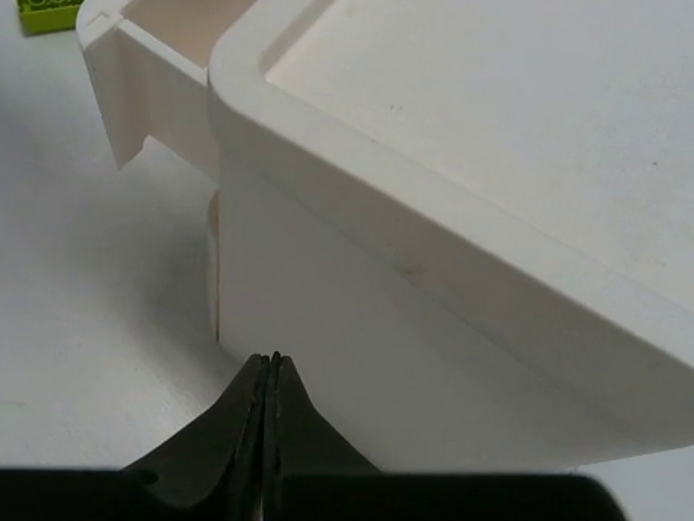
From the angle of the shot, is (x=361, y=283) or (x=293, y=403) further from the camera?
(x=361, y=283)

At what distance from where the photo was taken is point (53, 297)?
38.9cm

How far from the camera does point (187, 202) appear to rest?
17.28 inches

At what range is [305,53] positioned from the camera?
0.662 ft

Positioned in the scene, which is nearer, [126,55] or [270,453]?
[270,453]

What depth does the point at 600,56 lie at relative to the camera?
8.99 inches

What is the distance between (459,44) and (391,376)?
0.136m

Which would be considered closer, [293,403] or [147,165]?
[293,403]

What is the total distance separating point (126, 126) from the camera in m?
0.253

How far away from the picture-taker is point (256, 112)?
17.7 centimetres

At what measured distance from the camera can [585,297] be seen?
0.158 m

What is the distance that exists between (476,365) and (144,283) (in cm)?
27.0

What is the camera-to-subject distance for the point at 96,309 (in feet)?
1.283

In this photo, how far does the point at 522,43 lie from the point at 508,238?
95 mm

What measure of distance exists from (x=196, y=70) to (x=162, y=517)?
193mm

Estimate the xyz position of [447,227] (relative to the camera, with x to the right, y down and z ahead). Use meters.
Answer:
(0.027, -0.009, 0.165)

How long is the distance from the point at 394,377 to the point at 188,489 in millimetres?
198

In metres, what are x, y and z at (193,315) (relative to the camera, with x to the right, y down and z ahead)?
(-0.107, 0.038, 0.403)

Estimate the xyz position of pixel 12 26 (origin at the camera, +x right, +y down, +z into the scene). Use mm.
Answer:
(-274, -192, 476)

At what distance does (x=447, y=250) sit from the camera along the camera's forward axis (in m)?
0.171

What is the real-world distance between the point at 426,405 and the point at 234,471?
0.196 m

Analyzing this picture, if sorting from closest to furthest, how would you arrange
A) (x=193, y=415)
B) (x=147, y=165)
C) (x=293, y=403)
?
1. (x=293, y=403)
2. (x=193, y=415)
3. (x=147, y=165)

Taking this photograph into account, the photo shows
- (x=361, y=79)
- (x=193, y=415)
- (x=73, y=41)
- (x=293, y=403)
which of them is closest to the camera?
(x=293, y=403)
